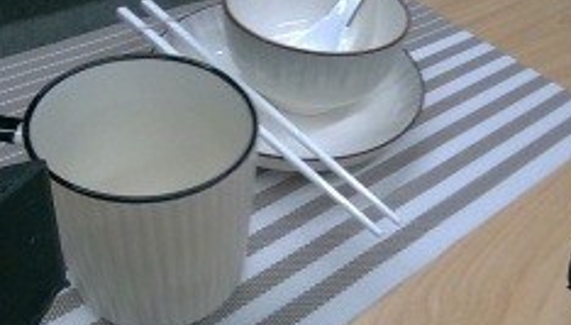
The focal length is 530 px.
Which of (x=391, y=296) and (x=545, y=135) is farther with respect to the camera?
(x=545, y=135)

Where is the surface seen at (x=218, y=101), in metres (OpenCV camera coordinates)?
(-0.030, -0.027, 0.236)

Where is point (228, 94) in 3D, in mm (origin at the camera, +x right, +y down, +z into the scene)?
(-25, -29, 230)

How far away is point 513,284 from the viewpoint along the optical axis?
28.6 centimetres

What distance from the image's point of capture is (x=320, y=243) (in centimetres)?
29.4

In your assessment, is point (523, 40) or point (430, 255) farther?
point (523, 40)

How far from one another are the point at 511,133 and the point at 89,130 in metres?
0.292

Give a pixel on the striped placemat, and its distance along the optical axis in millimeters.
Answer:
(447,162), 355 millimeters

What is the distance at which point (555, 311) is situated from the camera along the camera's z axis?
0.276 m

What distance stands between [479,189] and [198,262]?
8.09 inches

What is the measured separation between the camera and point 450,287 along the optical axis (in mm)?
281

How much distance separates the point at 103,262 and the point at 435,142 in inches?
9.66

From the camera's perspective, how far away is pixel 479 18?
515mm

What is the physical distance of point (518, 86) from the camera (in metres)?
0.433

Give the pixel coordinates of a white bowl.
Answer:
(316, 25)

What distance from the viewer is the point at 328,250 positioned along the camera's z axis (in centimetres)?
29.0

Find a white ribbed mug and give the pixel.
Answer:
(142, 199)

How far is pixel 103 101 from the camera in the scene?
24.1 cm

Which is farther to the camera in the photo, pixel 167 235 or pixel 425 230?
pixel 425 230

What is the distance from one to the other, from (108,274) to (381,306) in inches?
5.40
